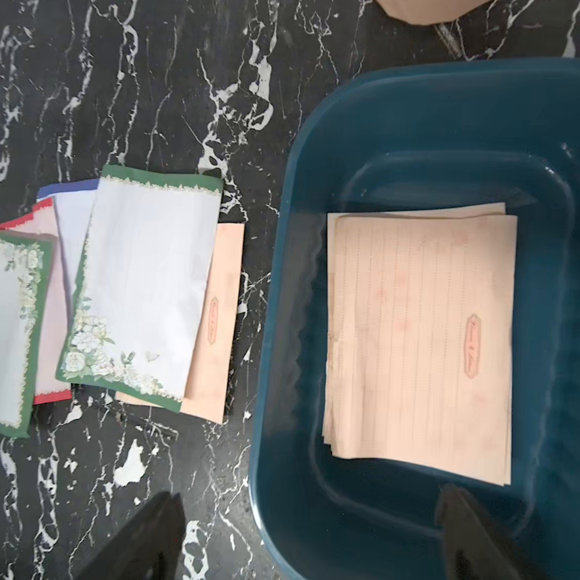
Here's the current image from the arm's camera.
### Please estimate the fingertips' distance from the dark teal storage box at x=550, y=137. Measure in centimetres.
About 19.4 cm.

